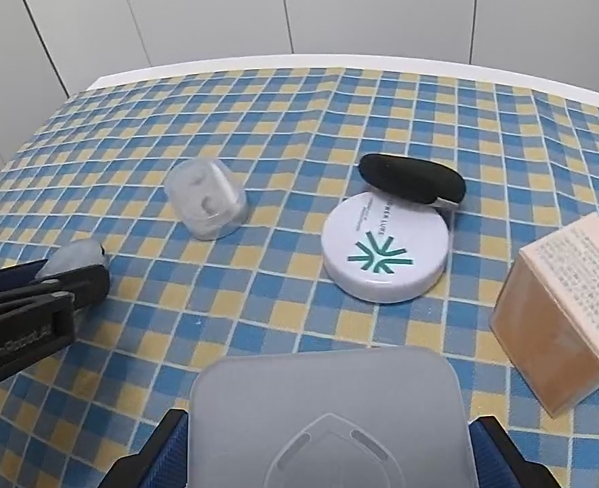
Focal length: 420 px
The point at (22, 293) sits 130 mm from the camera.
The point at (461, 70) sits 305 mm from the camera.
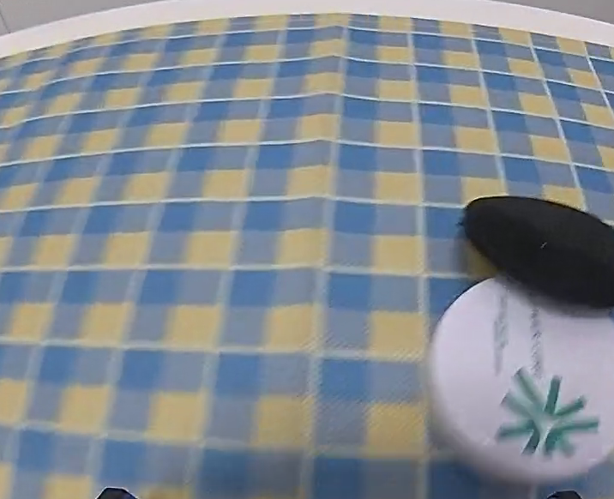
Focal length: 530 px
The point at (146, 141) sits 202 mm from the camera.
The point at (328, 156) sits 189 mm from the camera.
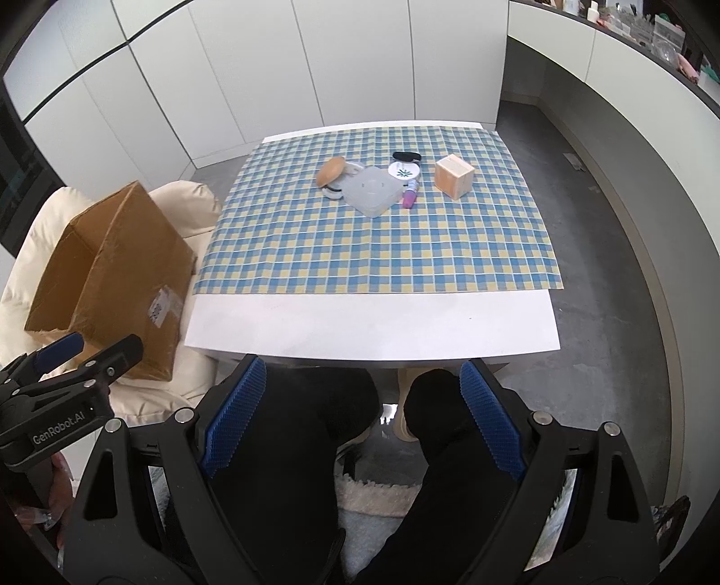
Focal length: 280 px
The point at (450, 248) sits 386 mm from the camera.
The point at (196, 476) sits 49 mm from the camera.
